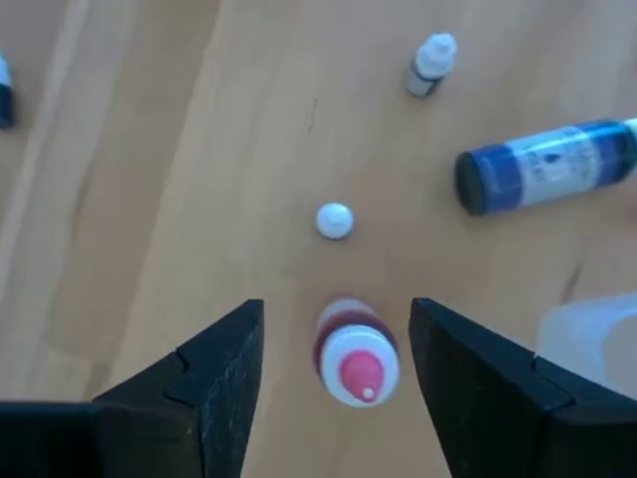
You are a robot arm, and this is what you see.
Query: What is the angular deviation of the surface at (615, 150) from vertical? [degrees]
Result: 81
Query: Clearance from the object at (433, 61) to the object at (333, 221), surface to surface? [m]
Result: 0.077
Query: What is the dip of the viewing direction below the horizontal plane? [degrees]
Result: 88
